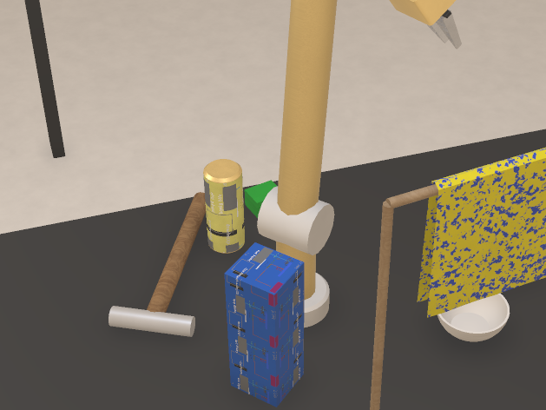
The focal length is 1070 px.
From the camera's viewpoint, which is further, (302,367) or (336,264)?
(336,264)

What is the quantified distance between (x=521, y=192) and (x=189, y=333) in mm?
531

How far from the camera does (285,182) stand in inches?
51.12

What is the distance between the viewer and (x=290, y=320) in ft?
4.110

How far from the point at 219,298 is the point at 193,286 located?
0.044 metres

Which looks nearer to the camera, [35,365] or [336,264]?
[35,365]

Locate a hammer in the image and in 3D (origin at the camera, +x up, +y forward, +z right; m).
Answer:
(167, 284), at (-0.107, 1.446, -0.143)

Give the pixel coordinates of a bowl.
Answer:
(476, 319)

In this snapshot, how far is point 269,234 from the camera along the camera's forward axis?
134.2cm

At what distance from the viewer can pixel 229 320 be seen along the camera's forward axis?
126.2 centimetres

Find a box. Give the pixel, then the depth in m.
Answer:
(266, 323), 1.226 m

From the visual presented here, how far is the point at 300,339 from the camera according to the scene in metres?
1.300

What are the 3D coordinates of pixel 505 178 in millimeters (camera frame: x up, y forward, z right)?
(25, 1007, 219)

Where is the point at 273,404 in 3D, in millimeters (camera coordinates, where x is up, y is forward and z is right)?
(-243, 1306, 1)

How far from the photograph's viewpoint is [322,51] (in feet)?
3.947

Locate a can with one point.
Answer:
(224,205)

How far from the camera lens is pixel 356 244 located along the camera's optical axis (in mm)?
1542

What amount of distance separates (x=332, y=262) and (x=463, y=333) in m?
0.239

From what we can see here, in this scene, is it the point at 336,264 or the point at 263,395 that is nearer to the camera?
the point at 263,395

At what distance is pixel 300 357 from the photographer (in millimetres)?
1320

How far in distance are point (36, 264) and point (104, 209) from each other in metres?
1.289
